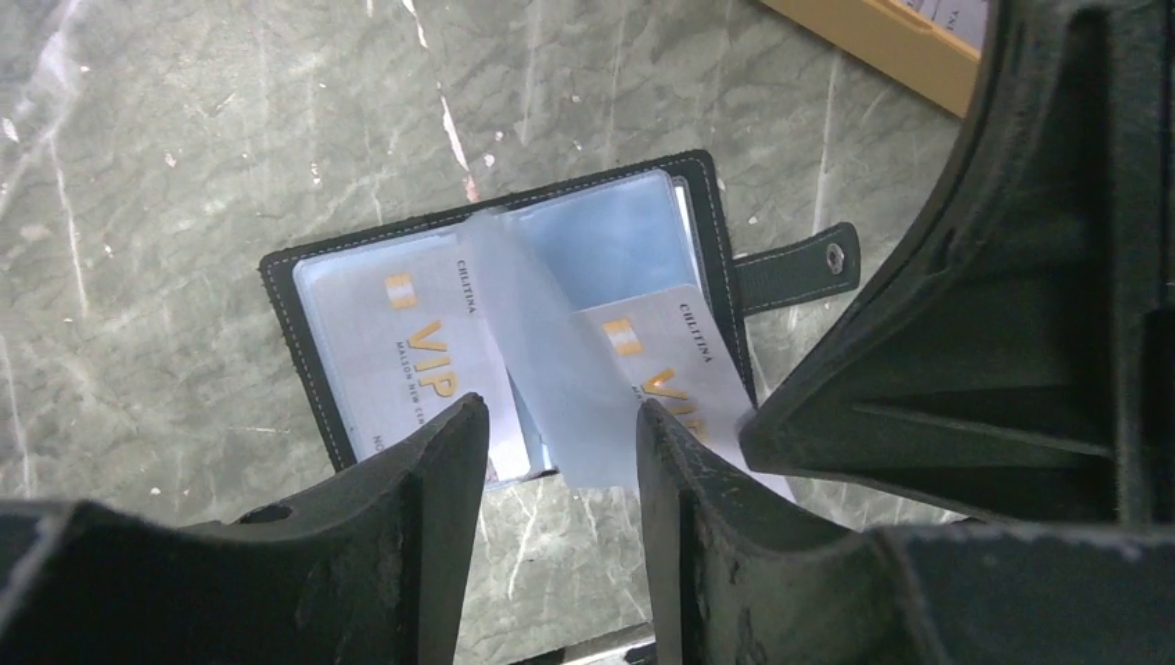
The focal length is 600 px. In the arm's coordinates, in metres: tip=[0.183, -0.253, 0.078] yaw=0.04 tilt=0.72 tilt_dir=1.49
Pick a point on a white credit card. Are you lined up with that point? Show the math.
White credit card: pixel (658, 329)
Spot straight below the gripper: (548, 348)
Error right in the image ≈ 0.024 m
Error up in the image ≈ 0.020 m
Image right, in the arm's axes = (cos(yaw), sin(yaw)) = (cos(0.04), sin(0.04)) = (0.999, 0.040)
Image up, in the arm's axes = (-sin(yaw), cos(yaw)) = (-0.040, 0.999)
Move = error right · image right + error up · image up = 0.024 · (0.999, 0.040) + 0.020 · (-0.040, 0.999) = (0.023, 0.021) m
New position = tip + move = (0.183, -0.253) + (0.023, 0.021) = (0.206, -0.232) m
Distance to move = √(0.023² + 0.021²) = 0.031 m
Lined up (within 0.02 m)? 0.031 ≥ 0.02, so no
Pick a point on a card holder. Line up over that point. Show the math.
Card holder: pixel (797, 273)
Spot straight below the gripper: (548, 348)
Error right in the image ≈ 0.090 m
Error up in the image ≈ 0.029 m
Image right, in the arm's axes = (cos(yaw), sin(yaw)) = (cos(0.04), sin(0.04)) = (0.999, 0.040)
Image up, in the arm's axes = (-sin(yaw), cos(yaw)) = (-0.040, 0.999)
Move = error right · image right + error up · image up = 0.090 · (0.999, 0.040) + 0.029 · (-0.040, 0.999) = (0.089, 0.033) m
New position = tip + move = (0.183, -0.253) + (0.089, 0.033) = (0.272, -0.220) m
Distance to move = √(0.089² + 0.033²) = 0.095 m
Lined up already (within 0.02 m)? 0.095 ≥ 0.02, so no
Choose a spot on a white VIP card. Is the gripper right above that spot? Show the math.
White VIP card: pixel (405, 345)
Spot straight below the gripper: (548, 348)
Error right in the image ≈ -0.050 m
Error up in the image ≈ 0.004 m
Image right, in the arm's axes = (cos(yaw), sin(yaw)) = (cos(0.04), sin(0.04)) = (0.999, 0.040)
Image up, in the arm's axes = (-sin(yaw), cos(yaw)) = (-0.040, 0.999)
Move = error right · image right + error up · image up = -0.050 · (0.999, 0.040) + 0.004 · (-0.040, 0.999) = (-0.050, 0.002) m
New position = tip + move = (0.183, -0.253) + (-0.050, 0.002) = (0.133, -0.251) m
Distance to move = √((-0.050)² + 0.002²) = 0.050 m
Lined up (within 0.02 m)? 0.050 ≥ 0.02, so no
